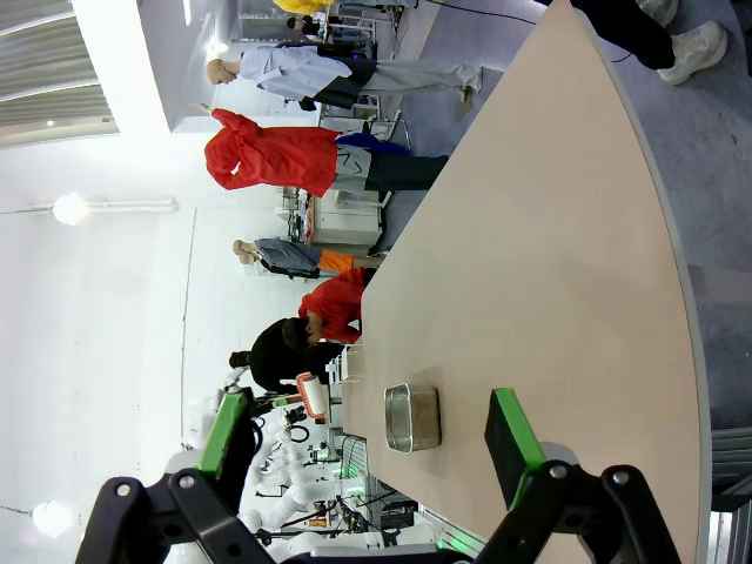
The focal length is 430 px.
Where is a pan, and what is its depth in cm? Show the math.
Location: (411, 416)
Opposite edges: (410, 383), (414, 452)
Apparent size = sqrt((414 - 410)^2 + (452 - 383)^2) = 69 px
Real size: about 12.0 cm
Depth = focal length * real size / apparent size = 430 * 12.0 / 69 = 74.8 cm
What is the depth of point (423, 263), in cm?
82.3
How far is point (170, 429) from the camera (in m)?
4.157
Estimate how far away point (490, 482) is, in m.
0.515
